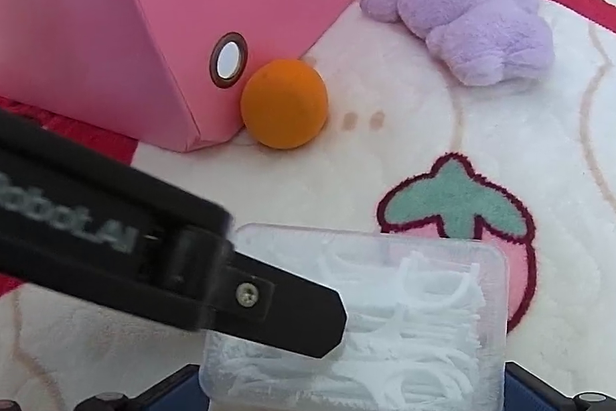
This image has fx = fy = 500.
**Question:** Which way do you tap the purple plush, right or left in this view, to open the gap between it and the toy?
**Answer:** Right

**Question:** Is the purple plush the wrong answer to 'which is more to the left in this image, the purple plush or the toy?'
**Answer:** Yes

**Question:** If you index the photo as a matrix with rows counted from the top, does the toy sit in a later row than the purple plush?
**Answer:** Yes

